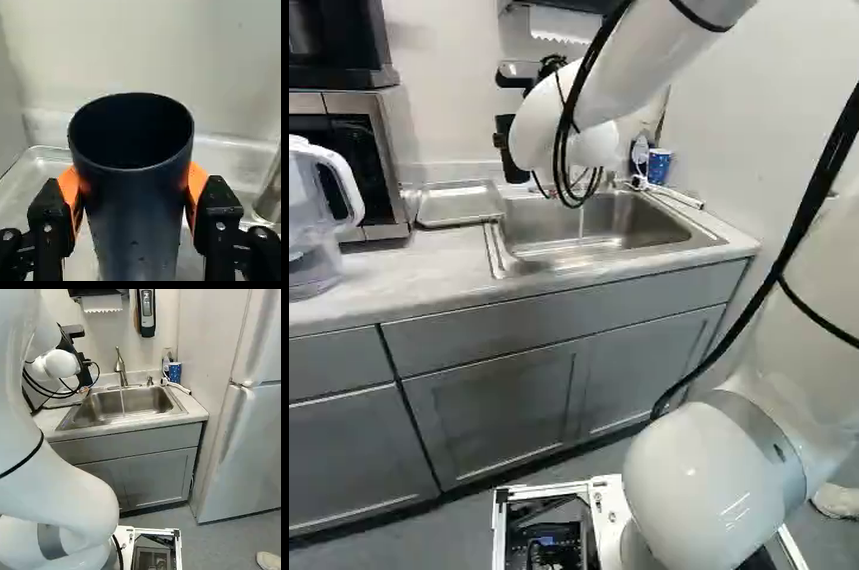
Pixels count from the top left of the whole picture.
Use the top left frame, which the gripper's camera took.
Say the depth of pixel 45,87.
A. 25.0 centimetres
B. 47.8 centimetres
B
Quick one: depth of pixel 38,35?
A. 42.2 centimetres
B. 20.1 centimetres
A
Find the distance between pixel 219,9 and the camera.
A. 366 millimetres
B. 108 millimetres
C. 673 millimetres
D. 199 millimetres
A
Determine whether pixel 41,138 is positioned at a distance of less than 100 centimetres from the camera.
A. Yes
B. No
A
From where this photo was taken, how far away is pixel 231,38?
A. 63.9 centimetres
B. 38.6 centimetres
B
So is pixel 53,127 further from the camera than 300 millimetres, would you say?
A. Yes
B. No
A
